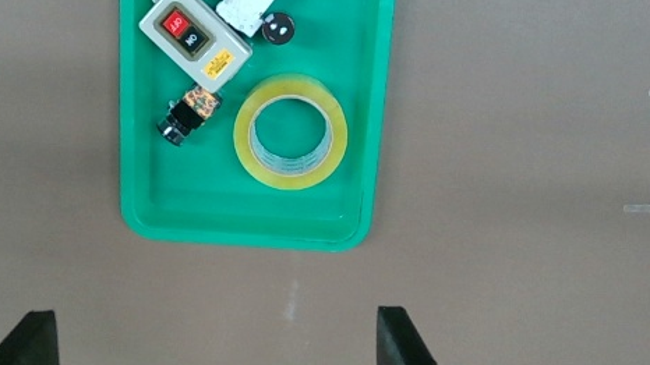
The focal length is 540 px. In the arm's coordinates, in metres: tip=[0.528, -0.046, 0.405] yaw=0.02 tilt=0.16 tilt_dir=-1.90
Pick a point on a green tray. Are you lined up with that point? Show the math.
Green tray: pixel (189, 192)
Where the gripper would land: (264, 89)
Offset right in the image ≈ -0.086 m
Offset up in the image ≈ -0.123 m
Image right, in the arm's axes = (cos(yaw), sin(yaw)) = (cos(0.02), sin(0.02)) = (1.000, 0.020)
Image up, in the arm's axes = (-sin(yaw), cos(yaw)) = (-0.020, 1.000)
Move = offset right × image right + offset up × image up = -0.086 × (1.000, 0.020) + (-0.123) × (-0.020, 1.000) = (-0.084, -0.125) m
New position = tip + move = (0.528, -0.046) + (-0.084, -0.125) = (0.444, -0.171) m
Distance to move = √((-0.084)² + (-0.125)²) = 0.151 m
Lined up (within 0.02 m)? 0.151 ≥ 0.02, so no
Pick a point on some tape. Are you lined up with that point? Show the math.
Tape: pixel (300, 172)
Where the gripper would land: (264, 89)
Offset right in the image ≈ 0.034 m
Offset up in the image ≈ -0.086 m
Image right, in the arm's axes = (cos(yaw), sin(yaw)) = (cos(0.02), sin(0.02)) = (1.000, 0.020)
Image up, in the arm's axes = (-sin(yaw), cos(yaw)) = (-0.020, 1.000)
Move = offset right × image right + offset up × image up = 0.034 × (1.000, 0.020) + (-0.086) × (-0.020, 1.000) = (0.036, -0.085) m
New position = tip + move = (0.528, -0.046) + (0.036, -0.085) = (0.564, -0.131) m
Distance to move = √(0.036² + (-0.085)²) = 0.092 m
Lined up (within 0.02 m)? 0.092 ≥ 0.02, so no
